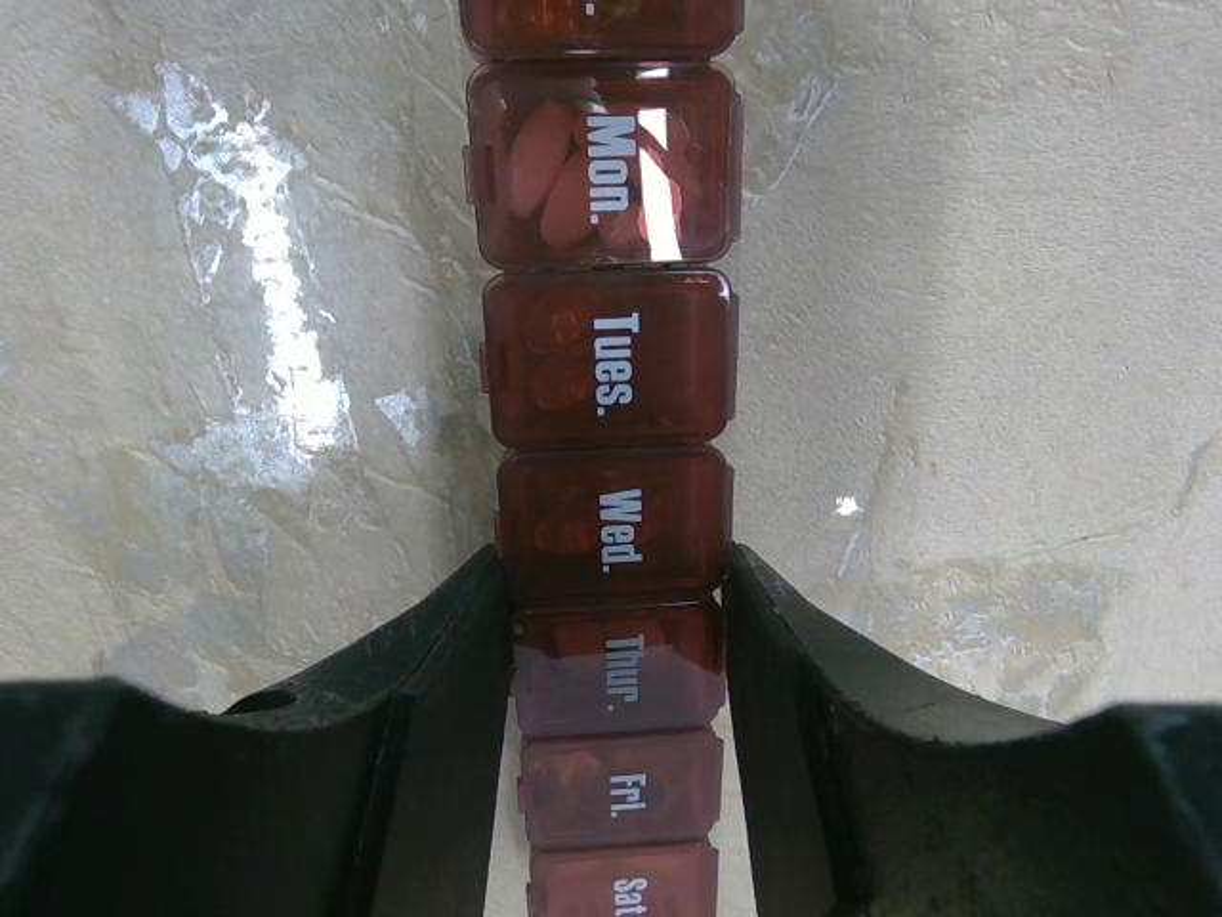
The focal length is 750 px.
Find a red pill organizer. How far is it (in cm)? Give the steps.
Location: (600, 163)
Opposite edges: (466, 166), (739, 166)
Size in pixels = 739 - 466 = 273 px
Real size ≈ 4.0 cm
Depth = focal length · real size / size in pixels = 750 · 4.0 / 273 = 11.0 cm
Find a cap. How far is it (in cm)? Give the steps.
Location: (621, 524)
Opposite edges: (499, 530), (730, 521)
Size in pixels = √((730 - 499)² + (530 - 521)²) = 231 px
Real size ≈ 4.0 cm
Depth = focal length · real size / size in pixels = 750 · 4.0 / 231 = 13.0 cm
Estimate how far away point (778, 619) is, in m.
0.102
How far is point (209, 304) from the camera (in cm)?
12.7
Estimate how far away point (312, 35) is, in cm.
11.6
